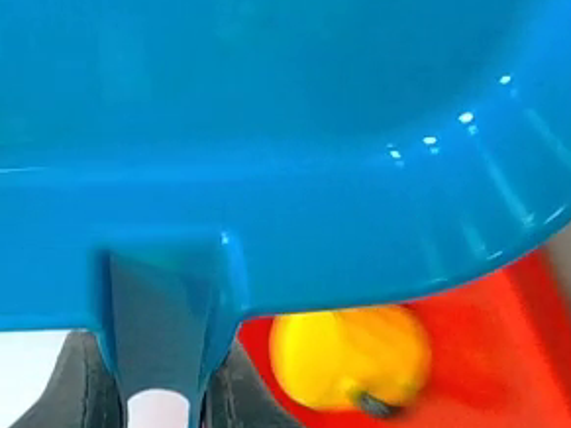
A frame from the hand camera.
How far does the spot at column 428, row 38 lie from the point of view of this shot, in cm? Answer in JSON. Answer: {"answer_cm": 11.3}
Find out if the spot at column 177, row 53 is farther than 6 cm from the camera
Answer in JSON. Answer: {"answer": true}
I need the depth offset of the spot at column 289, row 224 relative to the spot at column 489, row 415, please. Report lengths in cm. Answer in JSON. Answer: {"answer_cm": -43.5}
